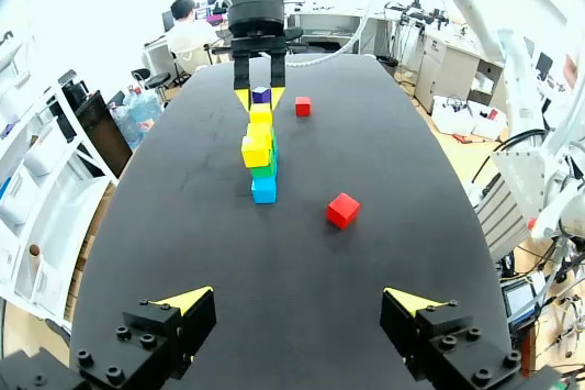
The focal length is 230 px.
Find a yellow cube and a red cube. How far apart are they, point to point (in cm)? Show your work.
Yellow cube: pixel (256, 153), depth ≈ 28.1 cm
Red cube: pixel (344, 208), depth ≈ 29.3 cm
Difference in the image plane ≈ 13.1 cm
Depth difference = 29.3 - 28.1 = 1.2 cm
Straight-line distance = √(difference in the image plane² + depth difference²) = √(13.1² + 1.2²) = 13.2 cm
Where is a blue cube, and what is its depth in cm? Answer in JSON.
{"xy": [262, 186], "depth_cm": 31.8}
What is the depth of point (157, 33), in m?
2.047
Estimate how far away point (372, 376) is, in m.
0.193
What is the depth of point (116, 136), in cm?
144.8
